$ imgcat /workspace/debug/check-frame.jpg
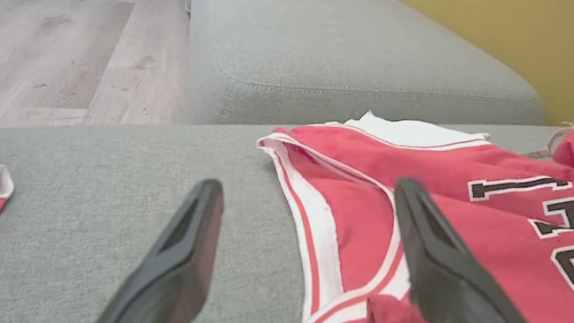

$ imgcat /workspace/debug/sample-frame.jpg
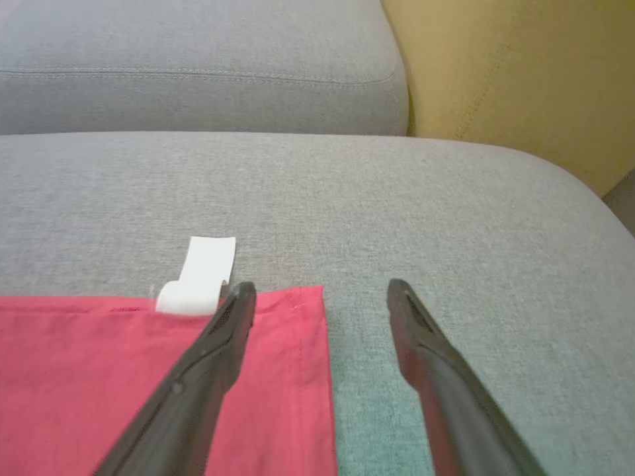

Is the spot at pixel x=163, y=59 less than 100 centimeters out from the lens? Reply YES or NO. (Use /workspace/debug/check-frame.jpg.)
NO
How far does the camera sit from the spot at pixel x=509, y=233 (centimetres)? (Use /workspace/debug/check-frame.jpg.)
About 22.9 centimeters
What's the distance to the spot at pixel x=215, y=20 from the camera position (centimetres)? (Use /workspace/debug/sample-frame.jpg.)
About 40.7 centimeters
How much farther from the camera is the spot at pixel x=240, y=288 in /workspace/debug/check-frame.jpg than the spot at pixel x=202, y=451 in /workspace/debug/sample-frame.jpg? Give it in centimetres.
14.1 centimeters
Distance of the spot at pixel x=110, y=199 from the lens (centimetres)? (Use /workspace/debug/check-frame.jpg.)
About 25.4 centimeters
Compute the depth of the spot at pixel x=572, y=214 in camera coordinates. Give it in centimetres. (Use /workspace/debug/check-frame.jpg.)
About 23.9 centimeters
